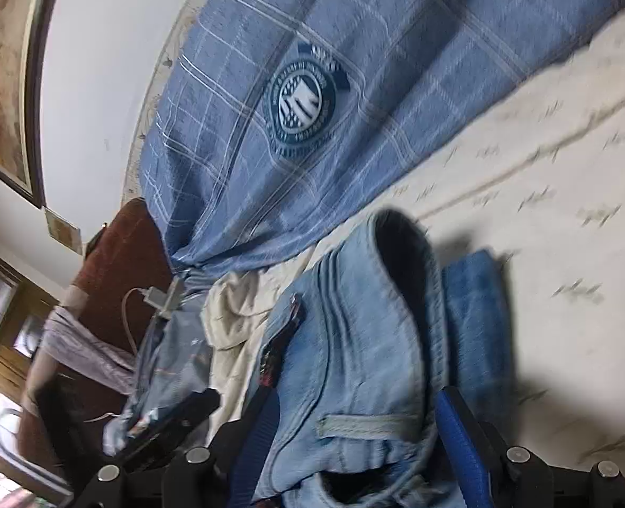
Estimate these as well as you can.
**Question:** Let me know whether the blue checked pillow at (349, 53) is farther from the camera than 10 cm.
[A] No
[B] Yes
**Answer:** B

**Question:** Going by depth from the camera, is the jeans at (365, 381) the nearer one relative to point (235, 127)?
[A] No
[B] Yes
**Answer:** B

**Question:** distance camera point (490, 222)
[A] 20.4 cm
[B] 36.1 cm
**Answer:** A

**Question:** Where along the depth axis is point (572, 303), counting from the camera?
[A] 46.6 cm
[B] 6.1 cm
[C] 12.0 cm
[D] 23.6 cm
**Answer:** C

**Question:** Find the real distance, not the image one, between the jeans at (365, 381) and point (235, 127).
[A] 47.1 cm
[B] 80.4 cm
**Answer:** A

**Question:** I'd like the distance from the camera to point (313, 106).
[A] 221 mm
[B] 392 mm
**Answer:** B

